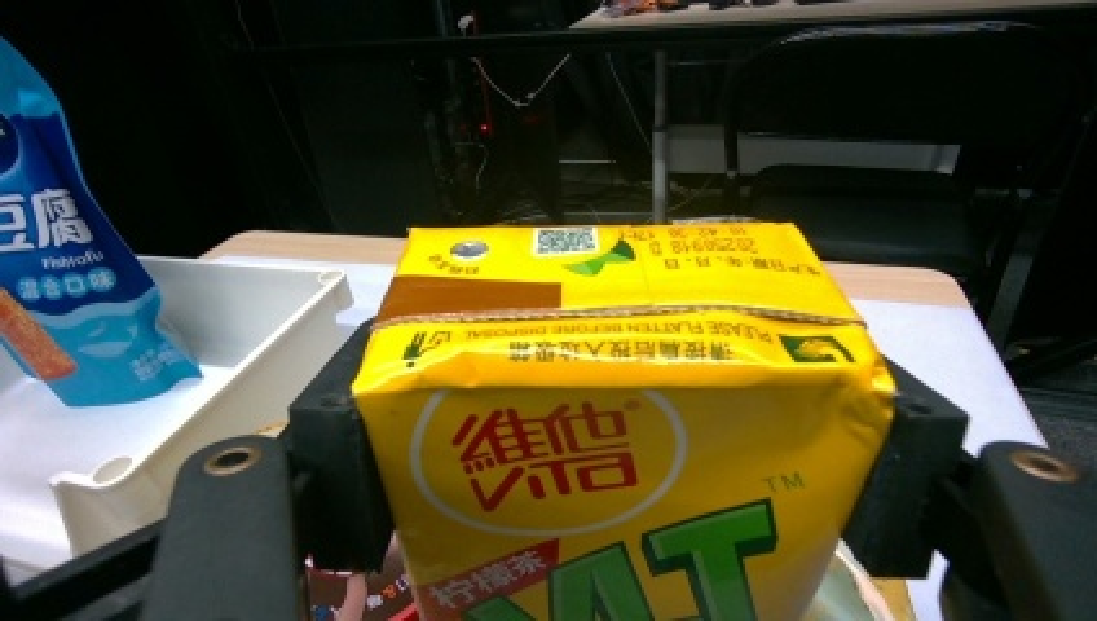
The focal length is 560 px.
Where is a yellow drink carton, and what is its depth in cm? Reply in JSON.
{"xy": [622, 389], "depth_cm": 6.2}
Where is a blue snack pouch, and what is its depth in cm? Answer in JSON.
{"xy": [65, 285], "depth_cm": 36.6}
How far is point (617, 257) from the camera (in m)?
0.079
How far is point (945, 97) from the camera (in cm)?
78.1
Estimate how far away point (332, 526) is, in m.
0.071
